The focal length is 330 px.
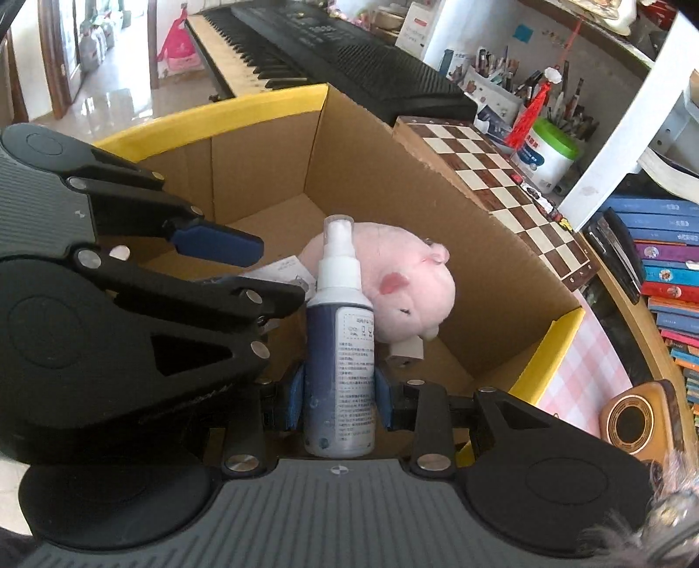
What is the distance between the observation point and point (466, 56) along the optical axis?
0.51m

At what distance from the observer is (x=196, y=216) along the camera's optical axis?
0.411 feet

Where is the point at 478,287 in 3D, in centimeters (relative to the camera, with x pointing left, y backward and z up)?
(-8.8, -19.3, 0.2)

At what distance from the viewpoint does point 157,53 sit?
1.55m

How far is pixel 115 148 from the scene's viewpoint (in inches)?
5.59

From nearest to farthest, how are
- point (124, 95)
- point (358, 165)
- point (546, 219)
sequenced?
point (358, 165), point (546, 219), point (124, 95)

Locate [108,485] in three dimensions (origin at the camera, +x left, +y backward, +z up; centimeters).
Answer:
(4.3, -4.1, -3.6)

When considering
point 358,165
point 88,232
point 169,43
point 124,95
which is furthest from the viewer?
point 124,95

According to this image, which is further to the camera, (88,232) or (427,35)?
(427,35)

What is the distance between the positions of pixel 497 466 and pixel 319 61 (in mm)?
580

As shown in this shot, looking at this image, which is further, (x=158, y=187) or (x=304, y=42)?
(x=304, y=42)

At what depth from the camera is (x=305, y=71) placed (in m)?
0.45

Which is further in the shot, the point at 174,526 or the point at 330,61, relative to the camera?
the point at 330,61

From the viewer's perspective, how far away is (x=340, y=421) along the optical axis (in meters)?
0.11

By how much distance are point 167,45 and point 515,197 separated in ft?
7.77

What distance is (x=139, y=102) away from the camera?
1643mm

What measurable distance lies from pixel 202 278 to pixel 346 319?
0.16m

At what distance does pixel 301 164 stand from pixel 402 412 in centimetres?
23.7

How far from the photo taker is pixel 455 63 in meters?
0.52

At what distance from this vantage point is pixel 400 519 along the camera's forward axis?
1.67 inches

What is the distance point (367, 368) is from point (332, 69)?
49.0 centimetres

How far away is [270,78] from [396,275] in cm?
44.4

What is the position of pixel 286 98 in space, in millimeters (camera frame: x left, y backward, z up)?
(36, -200, 135)
